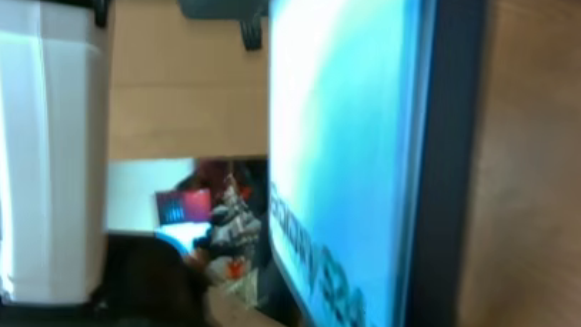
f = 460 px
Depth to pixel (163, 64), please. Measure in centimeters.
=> About 81 centimeters.
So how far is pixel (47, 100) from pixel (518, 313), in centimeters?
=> About 42 centimeters, straight-line.
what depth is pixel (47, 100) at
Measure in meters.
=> Maybe 0.22 meters.
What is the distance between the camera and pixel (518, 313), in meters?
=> The depth is 0.43 meters.
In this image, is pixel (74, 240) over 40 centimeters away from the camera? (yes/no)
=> No
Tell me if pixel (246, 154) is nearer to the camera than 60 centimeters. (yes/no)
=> No
